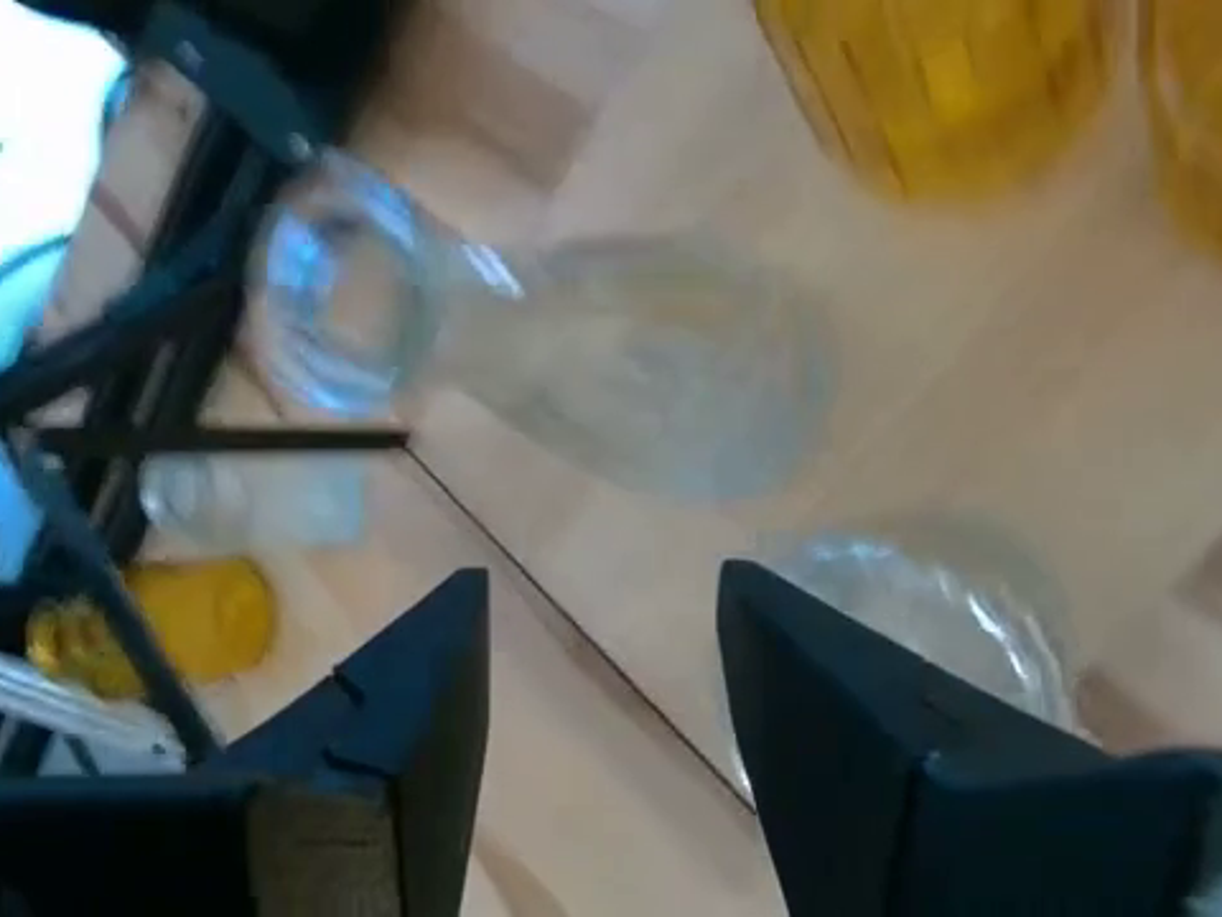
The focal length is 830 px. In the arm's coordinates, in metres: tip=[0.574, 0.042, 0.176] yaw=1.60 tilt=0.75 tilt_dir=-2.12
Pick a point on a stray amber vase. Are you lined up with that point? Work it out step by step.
Stray amber vase: at (950, 87)
Spot straight below the gripper: (882, 539)
Gap right in the picture: about 0.028 m
Gap up in the picture: about 0.089 m
Picture right, in the arm's axes = (cos(yaw), sin(yaw)) = (cos(1.60), sin(1.60)) = (-0.029, 1.000)
Picture up, in the arm's axes = (-sin(yaw), cos(yaw)) = (-1.000, -0.029)
Move = gap right * picture right + gap up * picture up = 0.028 * (-0.029, 1.000) + 0.089 * (-1.000, -0.029) = (-0.090, 0.025) m
New position = tip + move = (0.574, 0.042) + (-0.090, 0.025) = (0.484, 0.067) m
Length of the move = sqrt((-0.090)^2 + 0.025^2) = 0.093 m
Lined up (within 0.02 m)? 0.093 >= 0.02, so no
